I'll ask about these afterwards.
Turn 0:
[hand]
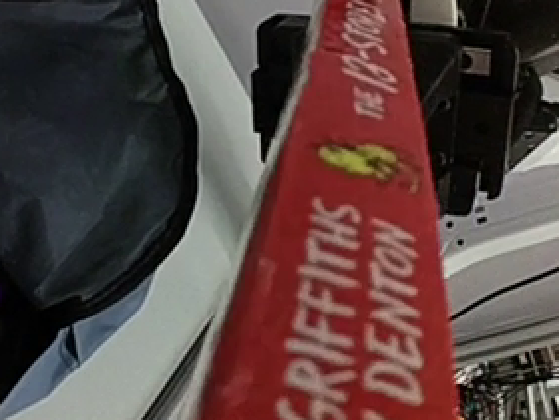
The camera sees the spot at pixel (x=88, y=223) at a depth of 0.369 meters.
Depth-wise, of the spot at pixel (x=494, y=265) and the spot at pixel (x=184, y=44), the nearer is the spot at pixel (x=184, y=44).
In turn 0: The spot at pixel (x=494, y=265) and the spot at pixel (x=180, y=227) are 0.501 meters apart.
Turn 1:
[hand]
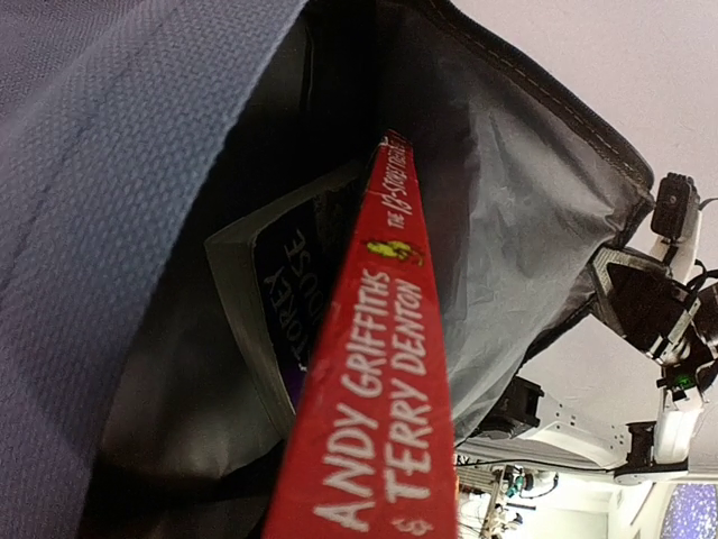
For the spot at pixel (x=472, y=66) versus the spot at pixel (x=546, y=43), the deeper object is the spot at pixel (x=546, y=43).
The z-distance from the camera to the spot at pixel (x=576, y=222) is 0.185 meters.
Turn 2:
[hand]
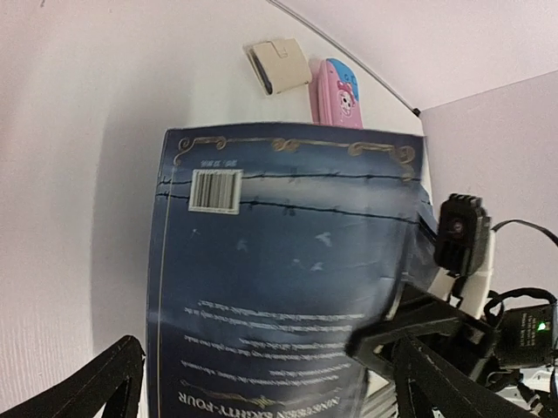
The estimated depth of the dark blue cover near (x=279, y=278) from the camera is 0.135 meters.
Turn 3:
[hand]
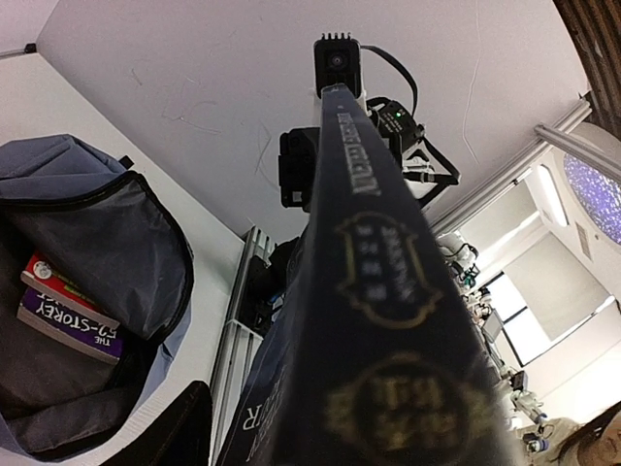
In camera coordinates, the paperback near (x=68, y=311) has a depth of 0.302 meters.
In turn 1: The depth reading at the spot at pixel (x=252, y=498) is 0.170 meters.
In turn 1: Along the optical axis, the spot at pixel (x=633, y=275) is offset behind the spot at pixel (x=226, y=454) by 0.064 meters.
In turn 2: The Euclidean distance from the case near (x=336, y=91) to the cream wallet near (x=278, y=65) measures 0.110 meters.
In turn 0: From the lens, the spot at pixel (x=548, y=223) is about 0.542 meters away.
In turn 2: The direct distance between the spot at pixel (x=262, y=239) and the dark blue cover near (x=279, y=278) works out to 0.020 meters.
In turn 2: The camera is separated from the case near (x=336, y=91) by 0.449 meters.
